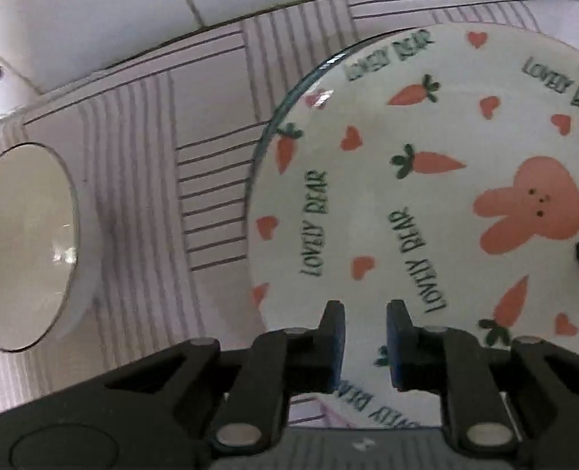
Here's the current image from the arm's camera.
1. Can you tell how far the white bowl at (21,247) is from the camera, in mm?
247 millimeters
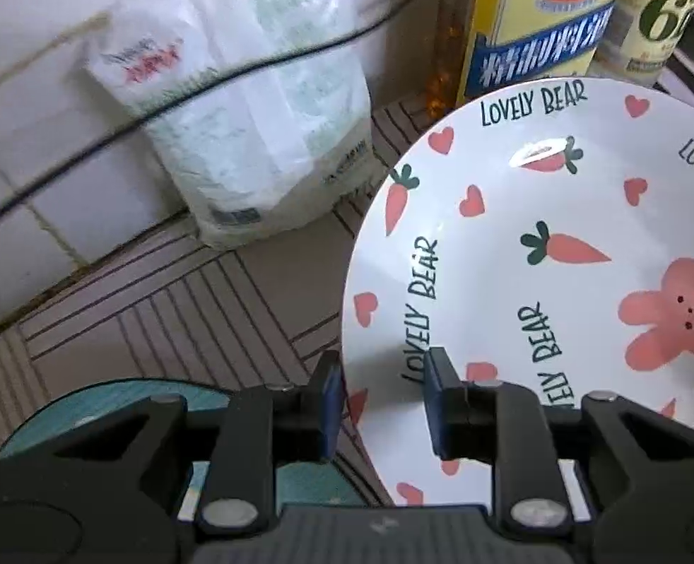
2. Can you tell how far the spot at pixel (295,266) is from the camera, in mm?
264 millimeters
